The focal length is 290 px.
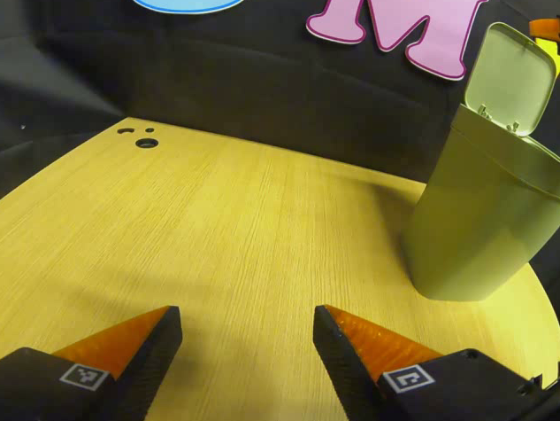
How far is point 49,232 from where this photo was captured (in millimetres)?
305

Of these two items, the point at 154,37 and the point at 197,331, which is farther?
the point at 154,37

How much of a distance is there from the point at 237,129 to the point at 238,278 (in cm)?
42.5

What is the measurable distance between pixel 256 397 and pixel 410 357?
0.212 m

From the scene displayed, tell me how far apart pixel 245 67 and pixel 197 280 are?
46.5 centimetres

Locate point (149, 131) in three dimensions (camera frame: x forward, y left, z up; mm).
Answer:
(636, 327, 224)

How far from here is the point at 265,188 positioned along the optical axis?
555 mm

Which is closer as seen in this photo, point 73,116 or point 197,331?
point 197,331

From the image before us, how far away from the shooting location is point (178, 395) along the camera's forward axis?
20.9 centimetres

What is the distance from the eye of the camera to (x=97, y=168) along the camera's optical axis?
0.459 m

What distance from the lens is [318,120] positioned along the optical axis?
23.57 inches

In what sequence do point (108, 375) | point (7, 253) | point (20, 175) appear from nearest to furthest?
point (108, 375) < point (7, 253) < point (20, 175)

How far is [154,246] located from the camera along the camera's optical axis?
1.180 ft

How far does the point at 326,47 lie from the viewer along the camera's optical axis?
461 millimetres

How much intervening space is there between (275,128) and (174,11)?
14.74 inches

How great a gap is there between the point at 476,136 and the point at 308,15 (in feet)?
1.251

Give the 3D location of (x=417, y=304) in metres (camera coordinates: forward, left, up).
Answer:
(0.397, -0.223, -0.174)

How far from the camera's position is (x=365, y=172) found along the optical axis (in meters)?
0.748

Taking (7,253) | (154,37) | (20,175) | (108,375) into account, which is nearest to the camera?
(108,375)

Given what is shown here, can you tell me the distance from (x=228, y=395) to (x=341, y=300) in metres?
0.209

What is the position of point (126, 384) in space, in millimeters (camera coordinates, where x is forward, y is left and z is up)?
(75, 53, -76)

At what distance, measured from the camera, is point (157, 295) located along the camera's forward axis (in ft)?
0.987

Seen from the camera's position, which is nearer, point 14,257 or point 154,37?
point 14,257
